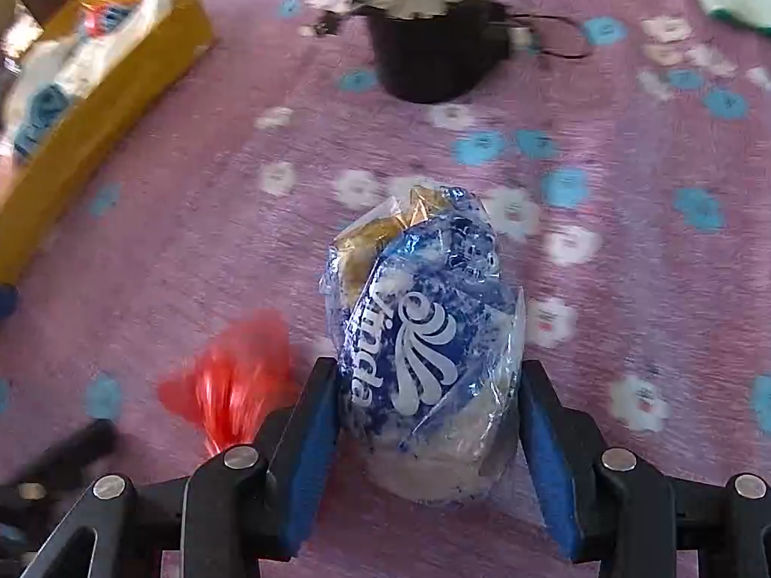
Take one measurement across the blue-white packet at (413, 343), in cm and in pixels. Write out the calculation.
True size ~ 4.1 cm
Edges: (342, 338), (521, 351)
Size in the image = sqrt((521 - 342)**2 + (351 - 338)**2) = 179 px
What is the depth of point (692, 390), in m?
0.125
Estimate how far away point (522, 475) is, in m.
0.120
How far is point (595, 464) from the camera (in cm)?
7.3
